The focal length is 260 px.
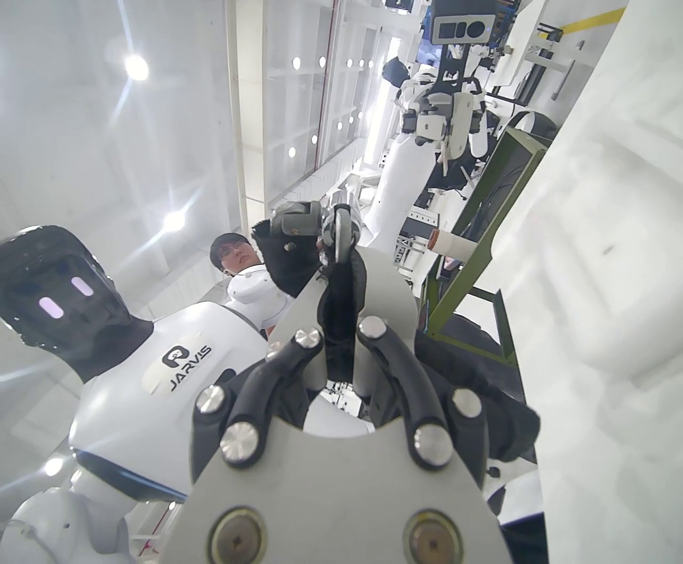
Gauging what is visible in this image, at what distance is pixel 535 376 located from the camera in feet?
1.049

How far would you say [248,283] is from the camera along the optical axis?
1.823ft

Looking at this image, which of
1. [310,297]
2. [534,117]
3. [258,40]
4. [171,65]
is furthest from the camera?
[258,40]

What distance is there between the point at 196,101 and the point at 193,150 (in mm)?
728

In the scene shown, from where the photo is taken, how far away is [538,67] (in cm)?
221.9

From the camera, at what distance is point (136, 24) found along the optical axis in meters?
2.762

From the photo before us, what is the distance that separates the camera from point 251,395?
0.067 metres

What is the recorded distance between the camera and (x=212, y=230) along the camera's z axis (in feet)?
16.639

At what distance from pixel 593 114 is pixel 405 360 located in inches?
20.65

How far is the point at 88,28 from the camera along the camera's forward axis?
2.356 meters

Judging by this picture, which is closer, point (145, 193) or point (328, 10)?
point (145, 193)

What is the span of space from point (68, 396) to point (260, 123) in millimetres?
4704

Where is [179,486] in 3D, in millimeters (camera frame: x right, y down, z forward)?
(-205, 274, 307)

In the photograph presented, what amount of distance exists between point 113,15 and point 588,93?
177.87 inches

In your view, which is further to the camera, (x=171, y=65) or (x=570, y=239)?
(x=171, y=65)

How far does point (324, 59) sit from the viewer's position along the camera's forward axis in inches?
221.70

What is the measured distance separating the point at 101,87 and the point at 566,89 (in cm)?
471.7

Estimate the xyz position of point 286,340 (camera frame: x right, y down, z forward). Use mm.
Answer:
(-19, 24, 91)

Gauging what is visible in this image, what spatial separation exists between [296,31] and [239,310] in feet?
20.396

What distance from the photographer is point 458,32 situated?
25.2 cm

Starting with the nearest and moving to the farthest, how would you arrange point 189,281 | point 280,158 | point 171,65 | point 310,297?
point 310,297 < point 171,65 < point 189,281 < point 280,158

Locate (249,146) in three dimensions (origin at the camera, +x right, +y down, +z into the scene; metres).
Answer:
(-1.694, -2.366, 4.752)

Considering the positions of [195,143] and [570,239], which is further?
[195,143]
